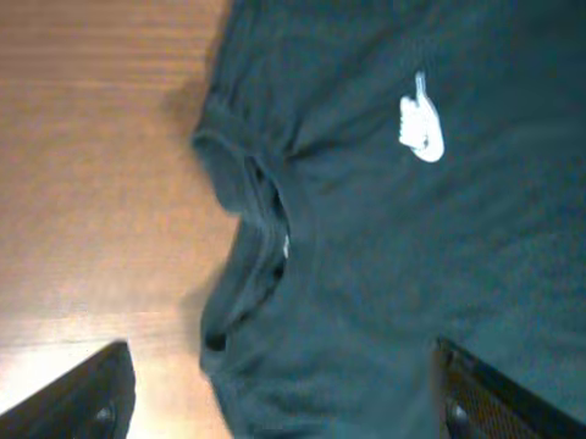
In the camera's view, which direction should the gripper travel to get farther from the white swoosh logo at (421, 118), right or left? Left
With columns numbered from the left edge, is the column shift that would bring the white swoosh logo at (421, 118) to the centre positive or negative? Negative
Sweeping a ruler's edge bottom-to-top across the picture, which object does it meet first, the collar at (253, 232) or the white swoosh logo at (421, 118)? The collar
